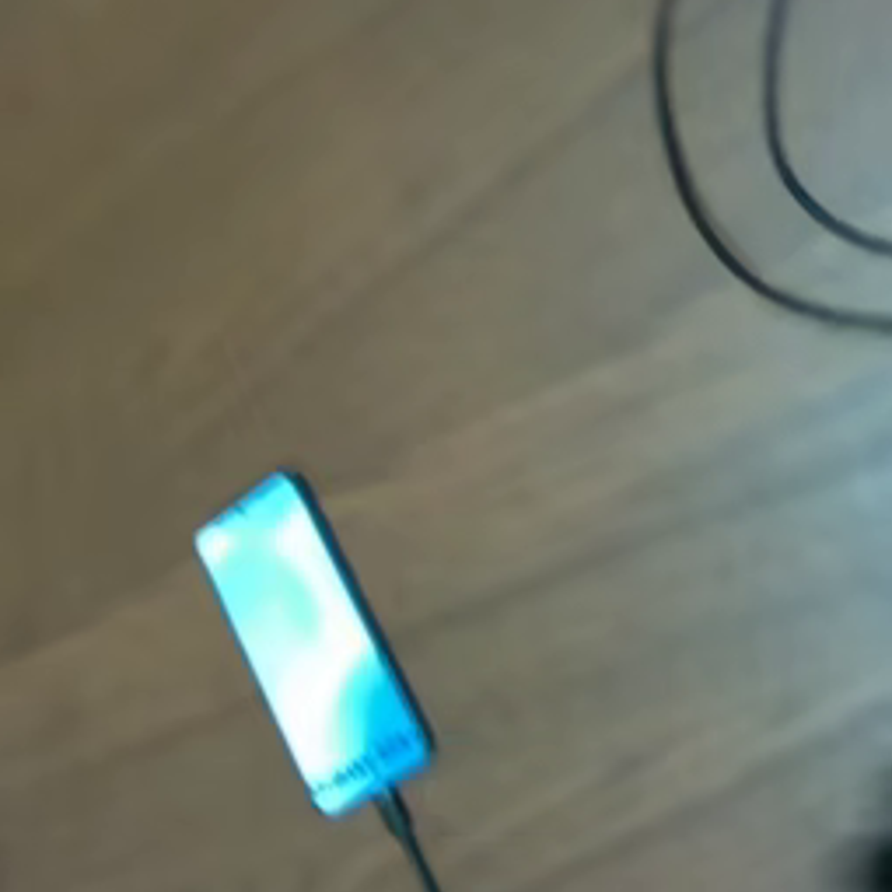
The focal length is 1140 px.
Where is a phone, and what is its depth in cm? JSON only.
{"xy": [330, 683], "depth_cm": 55.7}
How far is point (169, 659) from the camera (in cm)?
61.6
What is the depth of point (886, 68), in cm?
44.8
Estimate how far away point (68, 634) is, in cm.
65.3
